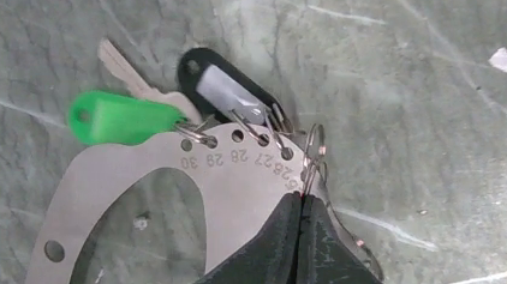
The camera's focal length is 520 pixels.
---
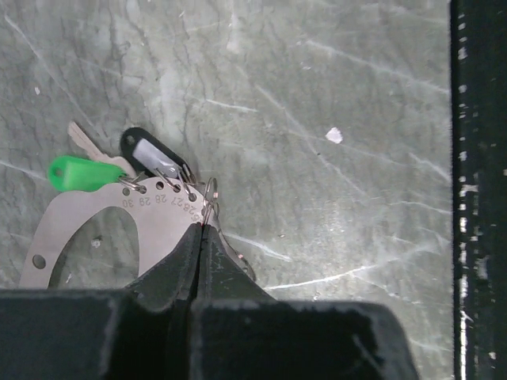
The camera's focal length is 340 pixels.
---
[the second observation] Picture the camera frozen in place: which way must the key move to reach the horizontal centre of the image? right
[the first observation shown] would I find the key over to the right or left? left
